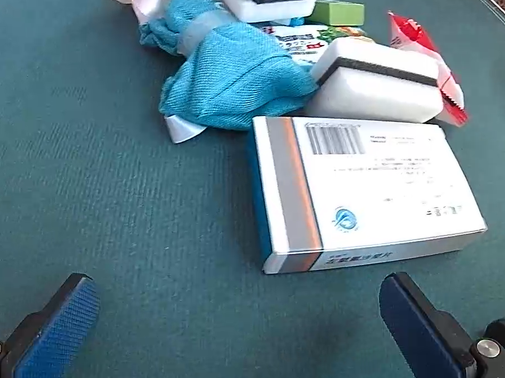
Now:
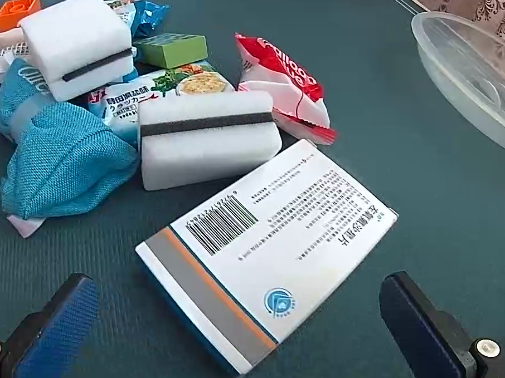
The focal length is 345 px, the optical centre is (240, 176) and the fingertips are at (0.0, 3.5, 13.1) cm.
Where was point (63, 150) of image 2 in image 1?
[252, 61]
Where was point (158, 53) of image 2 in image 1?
[321, 9]
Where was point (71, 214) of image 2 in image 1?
[232, 128]
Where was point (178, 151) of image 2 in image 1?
[366, 87]
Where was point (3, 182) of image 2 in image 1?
[171, 81]
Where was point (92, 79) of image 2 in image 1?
[276, 11]
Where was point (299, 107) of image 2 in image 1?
[445, 85]
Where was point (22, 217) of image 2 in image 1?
[191, 118]
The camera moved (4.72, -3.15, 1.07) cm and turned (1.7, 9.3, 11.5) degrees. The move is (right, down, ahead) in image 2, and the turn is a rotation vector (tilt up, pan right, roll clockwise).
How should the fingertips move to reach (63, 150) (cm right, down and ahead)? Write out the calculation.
Match in image 1: (252, 61)
Lens distortion: too large to triangulate
Estimated depth ≈ 13.0 cm
Right of the camera ≈ -7.4 cm
Down from the camera ≈ -1.1 cm
From the fingertips = (right, down, depth) - fingertips = (-7.4, -1.1, 13.0) - (0.0, 3.5, 13.1) = (-7.4, -4.6, -0.1) cm
Would closing now pinch that exact spot? no
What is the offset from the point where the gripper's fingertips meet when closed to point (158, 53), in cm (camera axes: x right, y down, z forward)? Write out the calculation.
Match in image 1: (321, 9)
Lens distortion: too large to triangulate
Estimated depth ≈ 19.3 cm
Right of the camera ≈ -5.0 cm
Down from the camera ≈ -7.4 cm
From the fingertips = (right, down, depth) - fingertips = (-5.0, -7.4, 19.3) - (0.0, 3.5, 13.1) = (-5.0, -10.9, 6.2) cm
Would closing now pinch that exact spot? no
